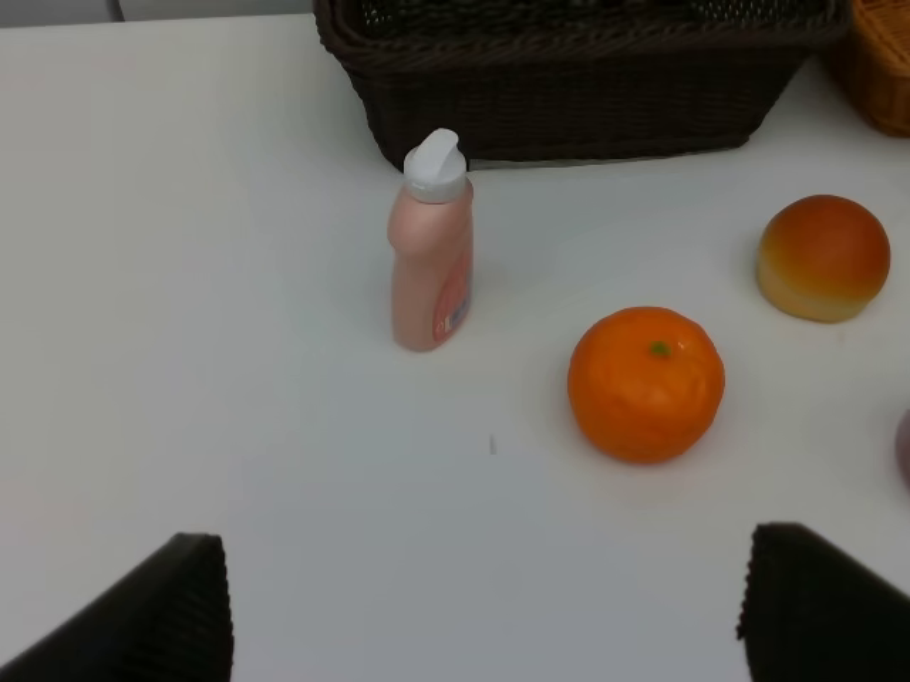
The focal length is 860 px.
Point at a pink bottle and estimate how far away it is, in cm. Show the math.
Position in the image: (431, 223)
Edge pixels: (388, 240), (471, 240)
Size in the image = 471 − 388 = 83 px
True size ≈ 4.1 cm
Depth = focal length × true size / size in the image = 860 × 4.1 / 83 = 42.5 cm
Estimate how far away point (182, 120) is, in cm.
55.1
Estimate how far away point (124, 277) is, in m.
0.475
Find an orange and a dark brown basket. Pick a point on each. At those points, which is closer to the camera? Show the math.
Orange: at (646, 370), depth ≈ 38.6 cm
Dark brown basket: at (535, 78), depth ≈ 47.4 cm
Depths: 38.6 < 47.4
Answer: orange
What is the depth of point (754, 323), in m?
0.470
